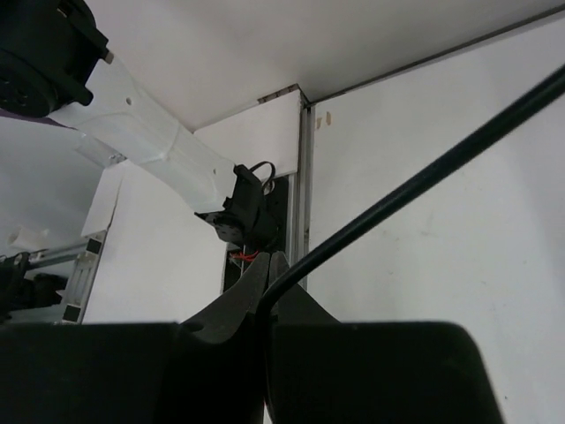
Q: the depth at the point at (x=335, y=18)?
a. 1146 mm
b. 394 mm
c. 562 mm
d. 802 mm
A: c
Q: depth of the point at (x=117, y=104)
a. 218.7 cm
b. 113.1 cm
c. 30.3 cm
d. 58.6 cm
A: c
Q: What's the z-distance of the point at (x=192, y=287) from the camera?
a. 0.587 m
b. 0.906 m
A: a
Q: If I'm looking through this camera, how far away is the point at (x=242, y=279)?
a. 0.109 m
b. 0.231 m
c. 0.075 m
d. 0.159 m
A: a
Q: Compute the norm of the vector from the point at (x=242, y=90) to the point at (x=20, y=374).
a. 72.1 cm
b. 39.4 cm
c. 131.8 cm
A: a
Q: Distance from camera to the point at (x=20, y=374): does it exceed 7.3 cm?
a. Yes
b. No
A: b
